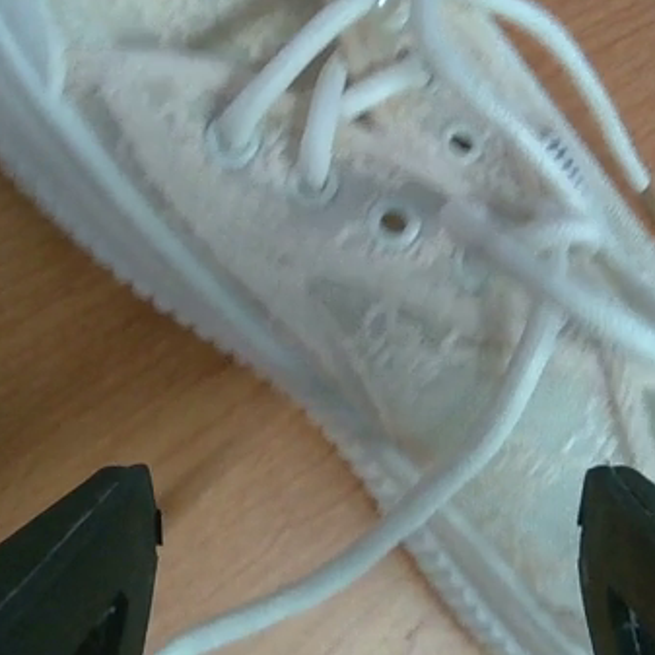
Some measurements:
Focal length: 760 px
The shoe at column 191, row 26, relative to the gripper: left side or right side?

The shoe at column 191, row 26 is positioned to the gripper's left.

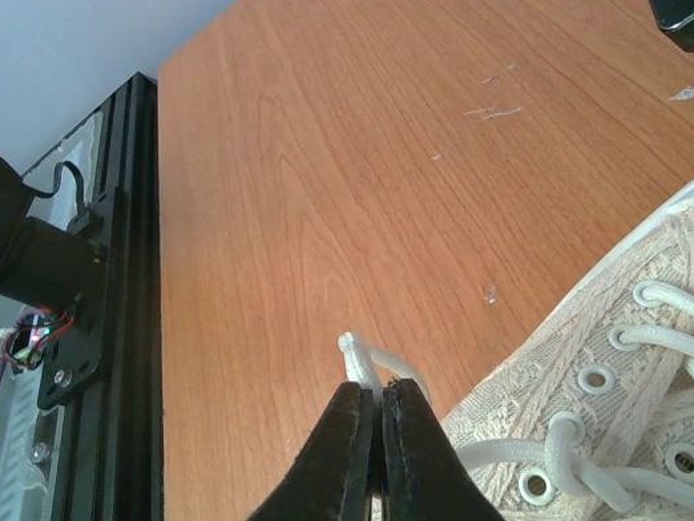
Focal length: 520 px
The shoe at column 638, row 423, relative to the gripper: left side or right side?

The shoe at column 638, row 423 is positioned to the gripper's right.

